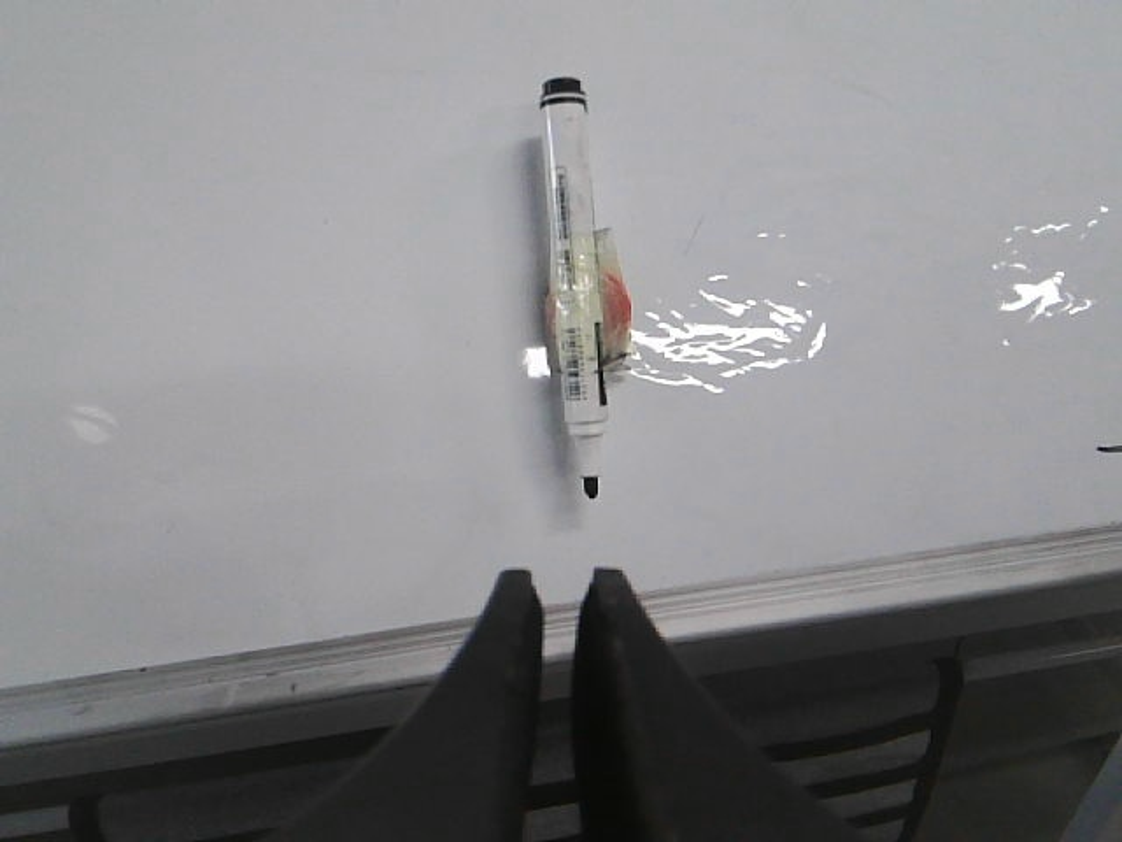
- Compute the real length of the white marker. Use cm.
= 13.6
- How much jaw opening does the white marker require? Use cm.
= 1.5
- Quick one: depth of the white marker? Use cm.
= 28.0
